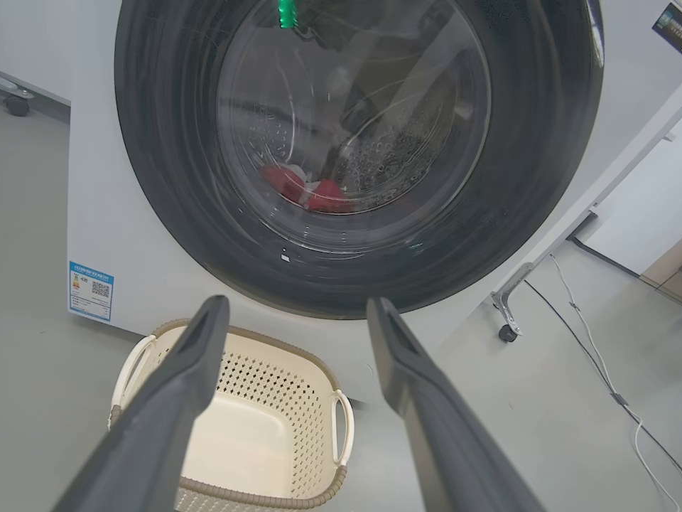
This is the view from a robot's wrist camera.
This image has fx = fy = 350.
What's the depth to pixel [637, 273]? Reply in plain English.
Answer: 119.9 inches from the camera.
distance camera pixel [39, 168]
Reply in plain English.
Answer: Its depth is about 28.9 inches.
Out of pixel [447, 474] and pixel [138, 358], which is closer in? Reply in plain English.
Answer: The closer one is pixel [447, 474].
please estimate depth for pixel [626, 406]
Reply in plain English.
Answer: 47.8 inches from the camera.
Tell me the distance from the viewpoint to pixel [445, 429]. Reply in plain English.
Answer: Its depth is about 2.4 inches.
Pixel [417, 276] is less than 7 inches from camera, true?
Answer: No.
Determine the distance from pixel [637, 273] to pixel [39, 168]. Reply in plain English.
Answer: Looks like 154.7 inches.
